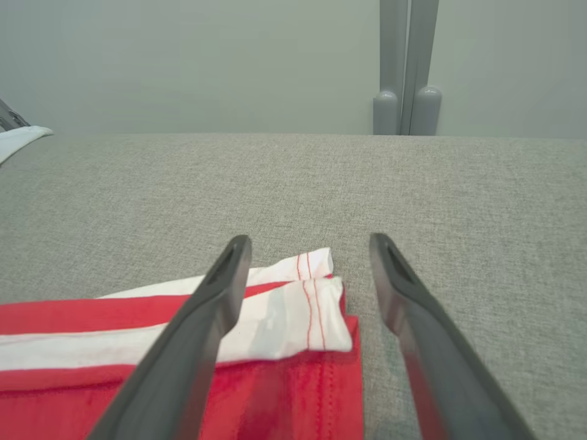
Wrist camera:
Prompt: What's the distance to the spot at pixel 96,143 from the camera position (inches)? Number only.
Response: 13.1

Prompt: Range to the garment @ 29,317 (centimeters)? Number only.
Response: 15.5

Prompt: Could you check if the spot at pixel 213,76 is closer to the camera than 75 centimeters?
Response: yes

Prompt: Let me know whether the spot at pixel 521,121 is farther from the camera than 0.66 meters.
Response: no

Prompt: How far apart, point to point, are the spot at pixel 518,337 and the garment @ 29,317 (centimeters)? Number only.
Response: 23.9

